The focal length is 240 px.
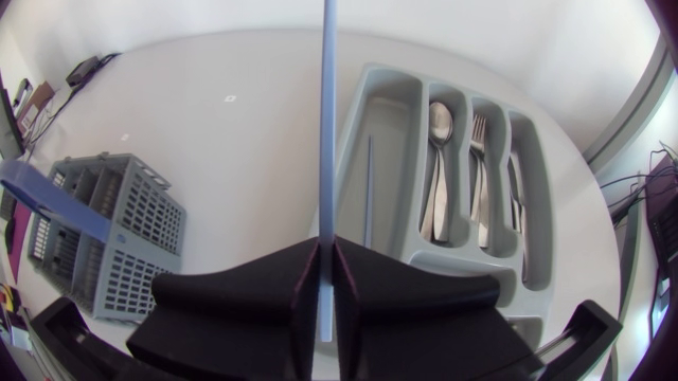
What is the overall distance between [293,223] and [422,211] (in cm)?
14.4

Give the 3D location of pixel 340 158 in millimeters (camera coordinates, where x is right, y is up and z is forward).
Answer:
(11, 20, 235)

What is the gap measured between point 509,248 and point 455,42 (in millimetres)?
465

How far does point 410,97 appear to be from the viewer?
0.32 metres

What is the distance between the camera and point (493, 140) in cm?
28.8

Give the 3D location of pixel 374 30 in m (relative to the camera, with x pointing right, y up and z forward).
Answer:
(0.103, 0.338, 0.468)

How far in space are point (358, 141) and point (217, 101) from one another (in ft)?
0.81

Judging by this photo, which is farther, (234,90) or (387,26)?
(387,26)

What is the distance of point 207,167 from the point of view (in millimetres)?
294

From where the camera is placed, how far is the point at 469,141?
0.27 meters

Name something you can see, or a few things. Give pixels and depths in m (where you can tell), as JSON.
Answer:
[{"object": "blue stick", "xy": [327, 126]}, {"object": "organizer", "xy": [392, 138], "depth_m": 0.312}, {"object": "spoon", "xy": [439, 159], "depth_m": 0.289}]

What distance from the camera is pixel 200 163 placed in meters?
0.30

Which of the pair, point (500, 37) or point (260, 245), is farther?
point (500, 37)

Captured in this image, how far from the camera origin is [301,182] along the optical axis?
0.28m

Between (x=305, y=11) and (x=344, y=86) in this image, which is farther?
(x=305, y=11)

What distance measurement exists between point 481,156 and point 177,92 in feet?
1.78

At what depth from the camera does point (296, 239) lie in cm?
24.7

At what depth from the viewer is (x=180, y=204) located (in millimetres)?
266
